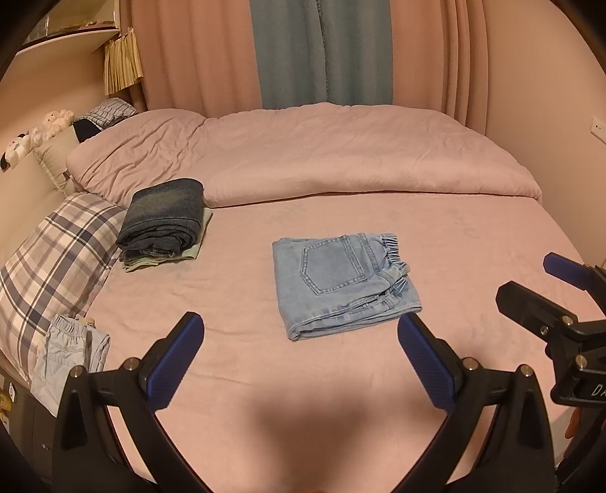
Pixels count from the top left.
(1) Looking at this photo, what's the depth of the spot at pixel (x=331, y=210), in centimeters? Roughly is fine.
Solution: 51 centimeters.
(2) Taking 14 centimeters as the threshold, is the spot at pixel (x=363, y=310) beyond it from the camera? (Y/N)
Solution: Y.
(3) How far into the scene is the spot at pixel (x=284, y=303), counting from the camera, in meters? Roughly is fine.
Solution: 0.33 meters.
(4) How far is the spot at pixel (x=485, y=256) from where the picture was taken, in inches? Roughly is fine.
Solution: 14 inches.
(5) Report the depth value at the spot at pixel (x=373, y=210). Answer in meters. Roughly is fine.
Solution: 0.50 meters.
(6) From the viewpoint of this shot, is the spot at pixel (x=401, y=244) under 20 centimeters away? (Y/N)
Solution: N.
